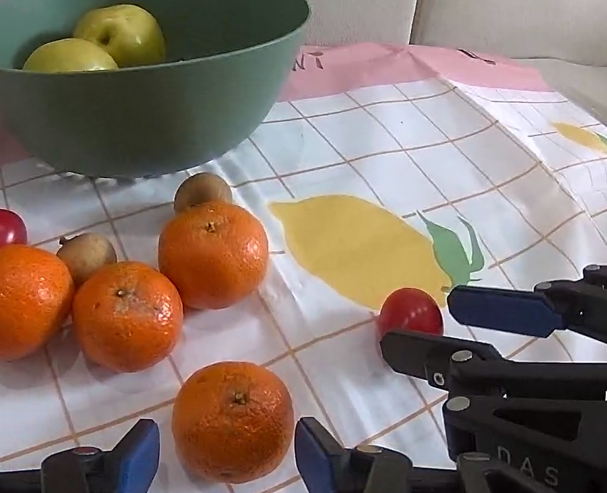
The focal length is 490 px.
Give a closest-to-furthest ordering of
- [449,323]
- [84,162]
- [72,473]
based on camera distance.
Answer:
[72,473]
[84,162]
[449,323]

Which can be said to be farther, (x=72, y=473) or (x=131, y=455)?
(x=131, y=455)

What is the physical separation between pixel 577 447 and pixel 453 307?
0.384ft

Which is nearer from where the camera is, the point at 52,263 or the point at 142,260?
the point at 52,263

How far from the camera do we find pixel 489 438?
11.5cm

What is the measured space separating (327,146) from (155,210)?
0.121m

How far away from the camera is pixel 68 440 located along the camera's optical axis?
0.536 ft

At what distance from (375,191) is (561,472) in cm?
21.2

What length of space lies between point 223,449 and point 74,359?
3.08 inches

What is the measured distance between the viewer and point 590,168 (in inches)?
15.45

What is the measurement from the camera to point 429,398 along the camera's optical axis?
0.709 feet

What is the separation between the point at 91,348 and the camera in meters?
0.169

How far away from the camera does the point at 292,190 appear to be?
275mm

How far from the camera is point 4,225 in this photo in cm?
19.3

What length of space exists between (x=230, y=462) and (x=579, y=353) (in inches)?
8.31

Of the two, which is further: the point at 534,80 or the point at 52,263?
the point at 534,80

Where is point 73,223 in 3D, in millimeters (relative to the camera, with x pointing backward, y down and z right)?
(-227, -14, -114)

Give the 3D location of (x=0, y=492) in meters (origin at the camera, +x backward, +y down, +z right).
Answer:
(-0.075, 0.048, -0.059)

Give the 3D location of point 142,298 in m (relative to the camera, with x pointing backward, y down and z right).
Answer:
(-0.174, 0.018, -0.059)

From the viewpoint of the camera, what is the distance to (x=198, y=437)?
0.154 metres

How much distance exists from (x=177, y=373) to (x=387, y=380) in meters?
0.093

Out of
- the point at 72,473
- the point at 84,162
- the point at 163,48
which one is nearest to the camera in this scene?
the point at 72,473

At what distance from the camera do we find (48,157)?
0.221 meters
